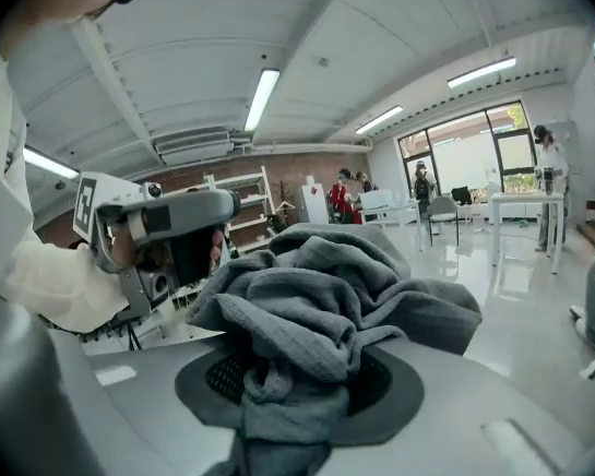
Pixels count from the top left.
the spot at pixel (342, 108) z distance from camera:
293 centimeters
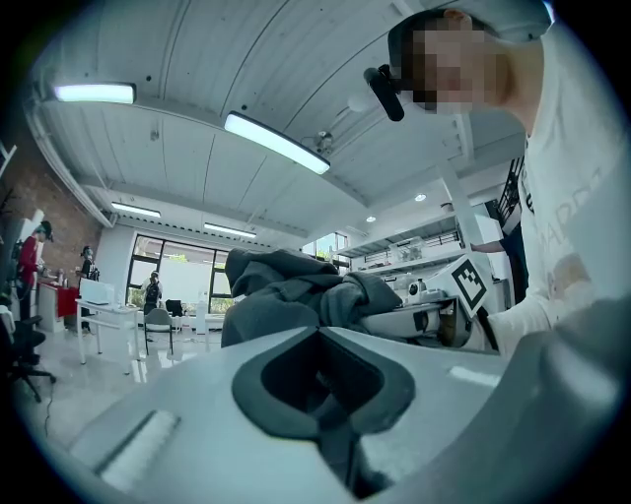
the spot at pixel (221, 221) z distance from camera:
343 centimeters
